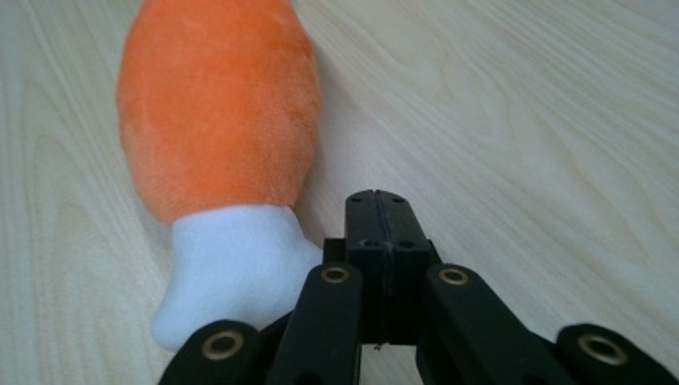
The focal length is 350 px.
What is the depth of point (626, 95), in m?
0.157
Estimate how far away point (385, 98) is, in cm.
16.2
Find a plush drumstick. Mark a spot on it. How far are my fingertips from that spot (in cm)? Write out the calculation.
Where the fingertips would meet: pixel (366, 212), depth ≈ 11.2 cm
Plush drumstick: pixel (220, 93), depth ≈ 11.1 cm
Forward = object depth − fingertip depth = 11.1 − 11.2 = -0.1 cm
Right of the fingertips ≈ -4.7 cm
Down from the fingertips ≈ -3.8 cm
Distance = √(forward² + right² + down²) = √((-0.1)² + (-4.7)² + (-3.8)²) = 6.0 cm
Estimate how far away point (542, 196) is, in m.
0.136
